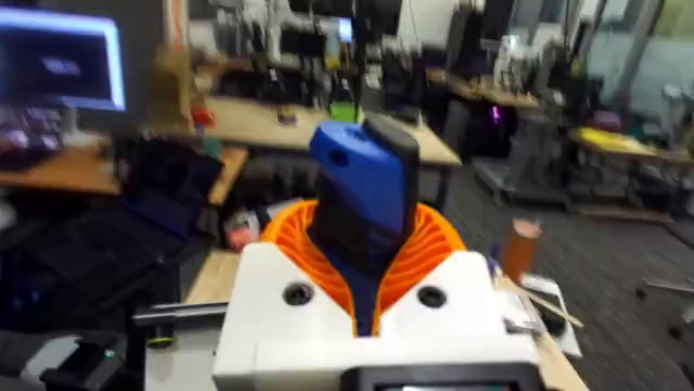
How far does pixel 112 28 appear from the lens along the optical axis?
1.668 metres

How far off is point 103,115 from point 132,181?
3.119 feet

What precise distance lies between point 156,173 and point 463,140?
3.934m

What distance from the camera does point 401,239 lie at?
13.4cm

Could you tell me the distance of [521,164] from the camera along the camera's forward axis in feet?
12.540

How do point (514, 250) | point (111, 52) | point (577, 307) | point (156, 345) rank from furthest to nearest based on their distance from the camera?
point (577, 307) > point (111, 52) > point (514, 250) > point (156, 345)

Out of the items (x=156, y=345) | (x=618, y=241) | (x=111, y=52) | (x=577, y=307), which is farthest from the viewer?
(x=618, y=241)

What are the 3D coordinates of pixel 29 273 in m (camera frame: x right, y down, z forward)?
(-0.745, 0.193, 0.917)

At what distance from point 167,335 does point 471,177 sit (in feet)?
13.197

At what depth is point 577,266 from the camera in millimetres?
2739

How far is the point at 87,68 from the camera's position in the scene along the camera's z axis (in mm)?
1723

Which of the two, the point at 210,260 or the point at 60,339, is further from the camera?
the point at 210,260

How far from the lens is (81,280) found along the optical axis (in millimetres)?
848

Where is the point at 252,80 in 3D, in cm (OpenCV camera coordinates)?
(-88.0, -96.4, 350.8)

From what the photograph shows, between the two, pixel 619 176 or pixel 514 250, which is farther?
pixel 619 176

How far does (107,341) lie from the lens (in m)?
0.439

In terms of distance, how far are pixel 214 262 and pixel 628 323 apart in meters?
2.349

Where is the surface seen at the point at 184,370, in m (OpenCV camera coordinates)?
(-0.144, 0.156, 0.341)

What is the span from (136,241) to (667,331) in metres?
2.674

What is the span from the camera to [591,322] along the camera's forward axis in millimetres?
2199

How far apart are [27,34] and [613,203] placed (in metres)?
4.498

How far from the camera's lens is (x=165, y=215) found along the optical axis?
104.2 cm

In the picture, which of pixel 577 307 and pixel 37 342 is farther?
pixel 577 307
